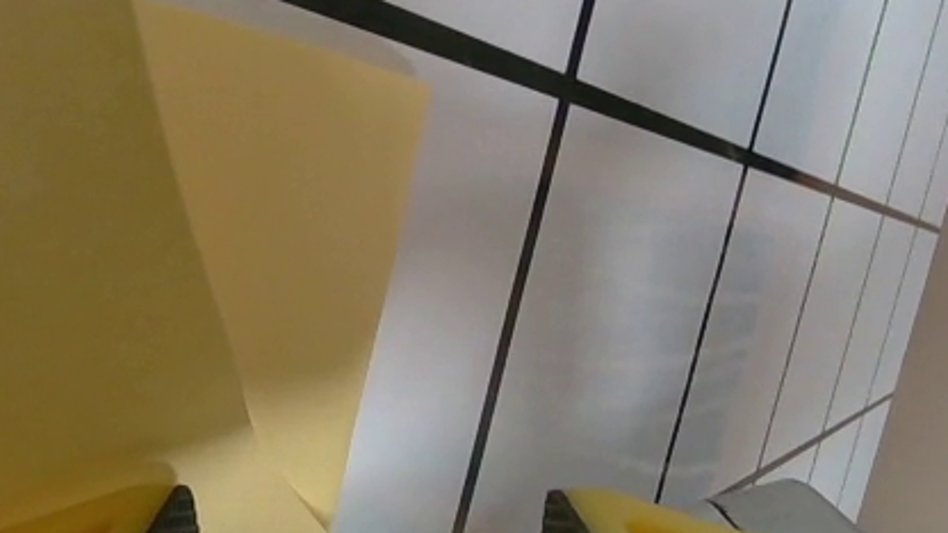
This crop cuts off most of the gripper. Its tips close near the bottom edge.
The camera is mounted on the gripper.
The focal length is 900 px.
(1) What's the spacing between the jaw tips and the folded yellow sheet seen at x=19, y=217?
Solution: 4.8 cm.
